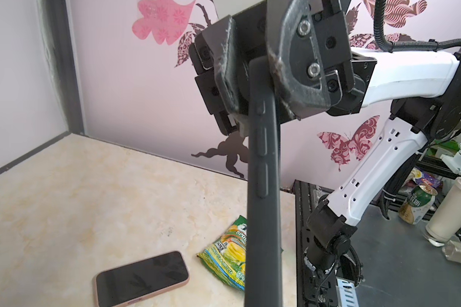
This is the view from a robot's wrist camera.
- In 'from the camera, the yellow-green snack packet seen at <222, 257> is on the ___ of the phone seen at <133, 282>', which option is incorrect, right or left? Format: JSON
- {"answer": "left"}
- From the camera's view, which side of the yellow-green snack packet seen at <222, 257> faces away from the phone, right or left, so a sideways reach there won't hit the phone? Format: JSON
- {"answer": "right"}
